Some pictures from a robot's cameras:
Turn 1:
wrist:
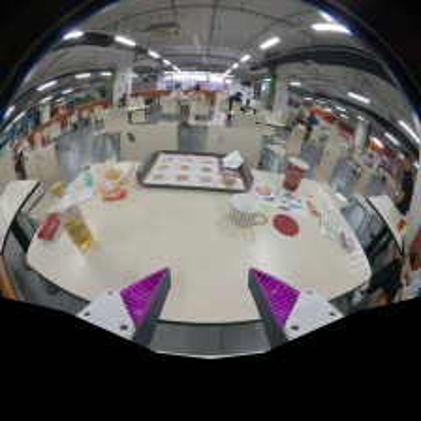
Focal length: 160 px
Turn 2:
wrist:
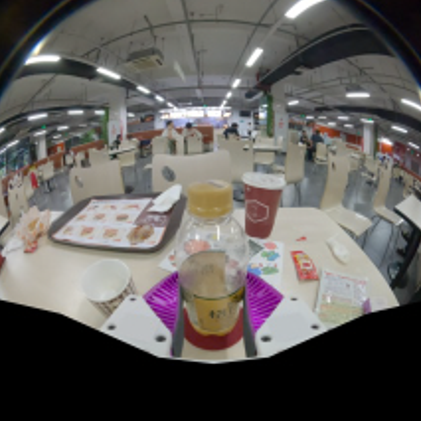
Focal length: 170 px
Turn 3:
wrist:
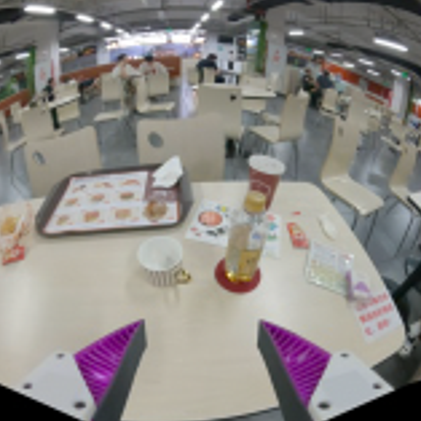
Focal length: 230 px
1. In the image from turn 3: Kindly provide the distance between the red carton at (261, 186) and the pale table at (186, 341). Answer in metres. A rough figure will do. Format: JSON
{"value_m": 0.38}
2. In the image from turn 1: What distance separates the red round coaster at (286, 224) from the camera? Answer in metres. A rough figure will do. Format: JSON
{"value_m": 0.46}
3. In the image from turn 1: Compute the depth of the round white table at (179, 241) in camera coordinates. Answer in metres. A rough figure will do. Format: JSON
{"value_m": 0.38}
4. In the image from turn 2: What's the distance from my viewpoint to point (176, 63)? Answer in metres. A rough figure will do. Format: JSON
{"value_m": 2.59}
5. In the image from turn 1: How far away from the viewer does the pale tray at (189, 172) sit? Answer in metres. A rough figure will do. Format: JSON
{"value_m": 0.61}
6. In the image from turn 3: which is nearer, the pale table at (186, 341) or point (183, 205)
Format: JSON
{"value": "pale table at (186, 341)"}
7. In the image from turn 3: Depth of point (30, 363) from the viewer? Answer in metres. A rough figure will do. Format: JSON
{"value_m": 0.24}
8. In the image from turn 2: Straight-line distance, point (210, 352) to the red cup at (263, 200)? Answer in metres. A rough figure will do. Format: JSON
{"value_m": 0.27}
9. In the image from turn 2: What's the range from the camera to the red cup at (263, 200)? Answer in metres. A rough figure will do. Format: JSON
{"value_m": 0.31}
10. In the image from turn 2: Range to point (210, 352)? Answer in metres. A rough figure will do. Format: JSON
{"value_m": 0.15}
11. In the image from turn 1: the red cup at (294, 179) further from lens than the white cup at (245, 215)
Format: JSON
{"value": true}
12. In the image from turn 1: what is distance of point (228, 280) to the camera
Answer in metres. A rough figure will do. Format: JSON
{"value_m": 0.32}
